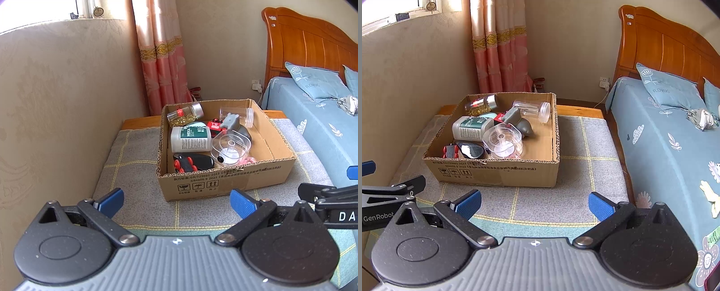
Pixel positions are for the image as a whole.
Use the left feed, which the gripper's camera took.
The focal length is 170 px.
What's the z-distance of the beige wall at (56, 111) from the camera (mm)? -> around 229 mm
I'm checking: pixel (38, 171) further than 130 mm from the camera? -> yes
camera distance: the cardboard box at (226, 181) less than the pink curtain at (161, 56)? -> yes
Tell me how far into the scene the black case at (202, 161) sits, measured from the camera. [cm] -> around 33.3 cm
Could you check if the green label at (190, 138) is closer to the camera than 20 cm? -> no
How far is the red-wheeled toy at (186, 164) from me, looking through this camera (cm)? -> around 32.6 cm
